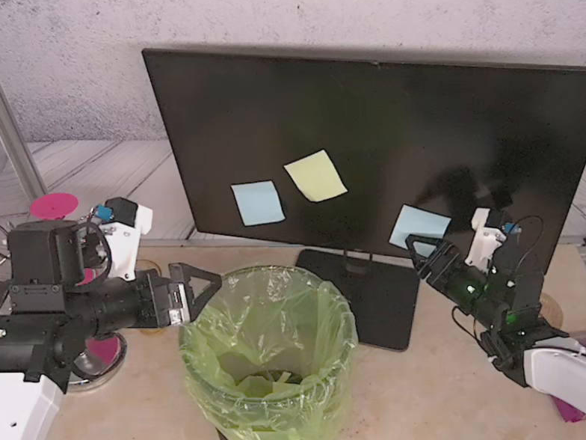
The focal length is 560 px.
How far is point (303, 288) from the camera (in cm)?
82.4
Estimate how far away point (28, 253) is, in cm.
51.6
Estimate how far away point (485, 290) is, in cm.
73.9
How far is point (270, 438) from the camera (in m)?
0.708
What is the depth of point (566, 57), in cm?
95.5
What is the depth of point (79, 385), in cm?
101.6
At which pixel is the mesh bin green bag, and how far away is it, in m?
(267, 349), 0.892 m
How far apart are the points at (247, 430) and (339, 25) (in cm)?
65.3
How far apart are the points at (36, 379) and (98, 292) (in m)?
0.144
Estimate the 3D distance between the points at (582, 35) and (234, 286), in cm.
70.3
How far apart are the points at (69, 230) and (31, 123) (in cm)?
62.2
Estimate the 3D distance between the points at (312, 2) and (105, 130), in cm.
44.7
